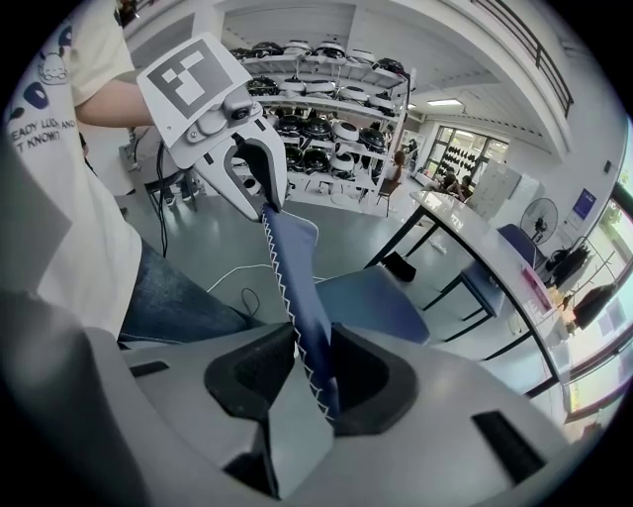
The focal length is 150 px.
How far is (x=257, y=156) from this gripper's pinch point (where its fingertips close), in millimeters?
191

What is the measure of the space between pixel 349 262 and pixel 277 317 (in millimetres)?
738

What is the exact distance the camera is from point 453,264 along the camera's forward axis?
1.388 m

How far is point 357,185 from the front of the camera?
162.5 cm

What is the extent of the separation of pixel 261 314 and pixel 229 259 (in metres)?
0.547

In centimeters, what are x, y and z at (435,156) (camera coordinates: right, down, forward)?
(441.6, -350.3, 413.8)

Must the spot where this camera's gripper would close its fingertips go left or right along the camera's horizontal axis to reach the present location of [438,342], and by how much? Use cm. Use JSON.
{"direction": "right", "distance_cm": 88.5}

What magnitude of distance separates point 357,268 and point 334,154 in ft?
4.268

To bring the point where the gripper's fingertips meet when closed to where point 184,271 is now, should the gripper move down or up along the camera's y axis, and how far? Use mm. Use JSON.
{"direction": "down", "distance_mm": 113}

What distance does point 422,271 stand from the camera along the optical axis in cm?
125.9

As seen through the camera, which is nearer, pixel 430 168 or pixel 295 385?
pixel 295 385

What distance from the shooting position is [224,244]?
1231mm

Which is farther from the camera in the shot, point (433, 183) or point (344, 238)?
point (433, 183)

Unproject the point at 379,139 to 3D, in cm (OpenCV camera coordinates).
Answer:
(65.2, -117.0, 128.2)

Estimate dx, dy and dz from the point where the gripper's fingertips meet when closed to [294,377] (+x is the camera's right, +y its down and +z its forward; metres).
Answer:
(-0.109, 0.602, 0.529)

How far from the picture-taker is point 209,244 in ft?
3.950

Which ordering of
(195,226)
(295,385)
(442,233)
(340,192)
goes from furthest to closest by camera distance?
(340,192), (442,233), (195,226), (295,385)

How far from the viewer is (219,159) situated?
12.7 cm

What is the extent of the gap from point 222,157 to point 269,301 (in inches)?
37.63

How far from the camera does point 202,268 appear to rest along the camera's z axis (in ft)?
3.355

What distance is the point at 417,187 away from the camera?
429.3 cm

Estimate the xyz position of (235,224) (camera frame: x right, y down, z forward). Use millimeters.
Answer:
(-839, -280, 1433)

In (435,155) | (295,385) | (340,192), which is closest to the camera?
(295,385)

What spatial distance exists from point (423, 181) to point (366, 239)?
5164 mm

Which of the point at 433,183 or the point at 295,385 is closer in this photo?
the point at 295,385

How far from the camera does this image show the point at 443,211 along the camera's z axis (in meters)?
0.523

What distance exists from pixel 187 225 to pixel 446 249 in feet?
10.233
